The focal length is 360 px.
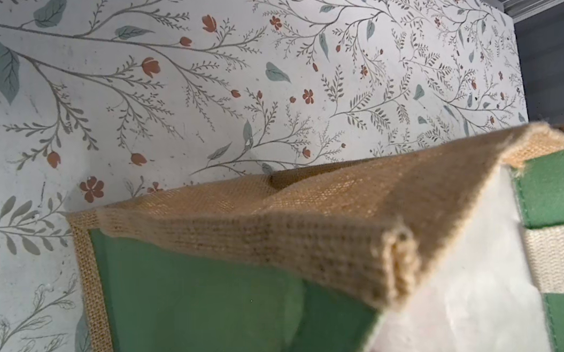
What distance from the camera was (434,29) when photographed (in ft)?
1.910

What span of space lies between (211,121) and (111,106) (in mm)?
86

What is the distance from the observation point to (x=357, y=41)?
18.41 inches

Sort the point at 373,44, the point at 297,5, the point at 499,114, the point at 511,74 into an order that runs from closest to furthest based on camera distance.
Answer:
the point at 297,5 < the point at 373,44 < the point at 499,114 < the point at 511,74

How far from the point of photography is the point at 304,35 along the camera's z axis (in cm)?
41.3

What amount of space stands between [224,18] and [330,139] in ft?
0.550

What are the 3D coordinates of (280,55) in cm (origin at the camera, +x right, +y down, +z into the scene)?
(-0.2, -12.3, 38.8)

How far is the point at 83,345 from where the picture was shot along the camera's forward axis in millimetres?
250

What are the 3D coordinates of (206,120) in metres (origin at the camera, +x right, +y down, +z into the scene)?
(-0.070, -0.048, 0.328)

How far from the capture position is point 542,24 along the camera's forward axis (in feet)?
2.463

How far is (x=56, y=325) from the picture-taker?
9.55 inches

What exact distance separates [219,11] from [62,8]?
0.449 ft

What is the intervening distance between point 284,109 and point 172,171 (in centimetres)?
13.9

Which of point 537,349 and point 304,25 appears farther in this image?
point 304,25

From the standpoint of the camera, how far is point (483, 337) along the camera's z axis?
0.757 feet

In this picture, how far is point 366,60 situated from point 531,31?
533 millimetres

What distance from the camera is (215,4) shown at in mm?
347

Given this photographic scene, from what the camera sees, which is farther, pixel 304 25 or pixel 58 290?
pixel 304 25

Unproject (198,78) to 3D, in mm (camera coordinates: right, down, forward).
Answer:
(-77, -85, 327)

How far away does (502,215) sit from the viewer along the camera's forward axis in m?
0.216

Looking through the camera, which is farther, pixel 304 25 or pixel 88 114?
pixel 304 25

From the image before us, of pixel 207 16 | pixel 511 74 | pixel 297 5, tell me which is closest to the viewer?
pixel 207 16

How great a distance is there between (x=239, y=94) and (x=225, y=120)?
1.21 inches
